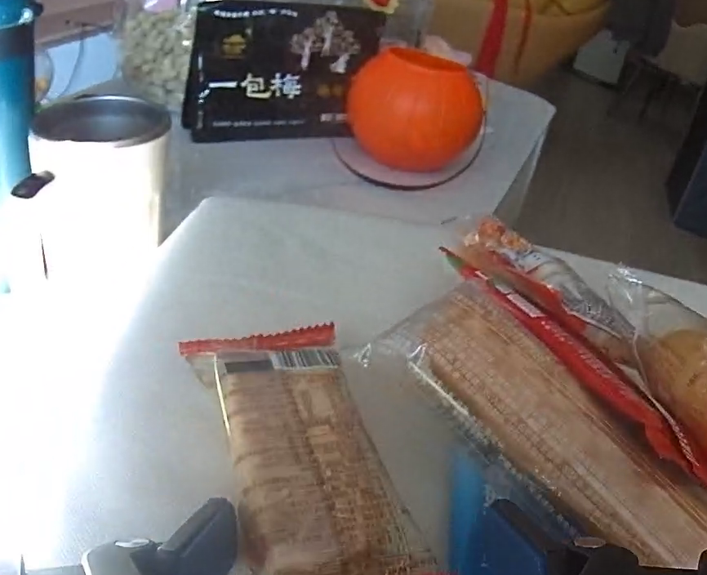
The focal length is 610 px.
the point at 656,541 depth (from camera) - 13 cm
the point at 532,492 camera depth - 15 cm
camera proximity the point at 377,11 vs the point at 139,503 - the point at 139,503
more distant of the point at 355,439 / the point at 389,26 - the point at 389,26
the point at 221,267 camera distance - 26 cm
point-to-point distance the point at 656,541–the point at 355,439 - 9 cm
